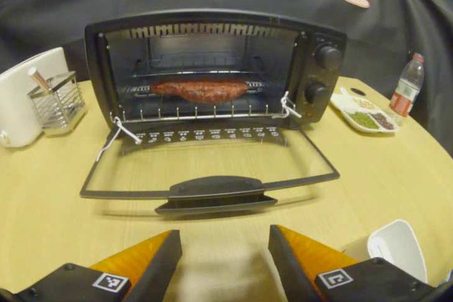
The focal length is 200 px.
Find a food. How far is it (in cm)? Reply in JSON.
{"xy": [200, 90], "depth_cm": 23.6}
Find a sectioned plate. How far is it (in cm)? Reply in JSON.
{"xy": [366, 118], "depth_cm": 34.4}
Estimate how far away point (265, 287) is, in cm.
13.1
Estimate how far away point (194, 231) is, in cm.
18.3
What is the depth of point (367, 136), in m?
0.320
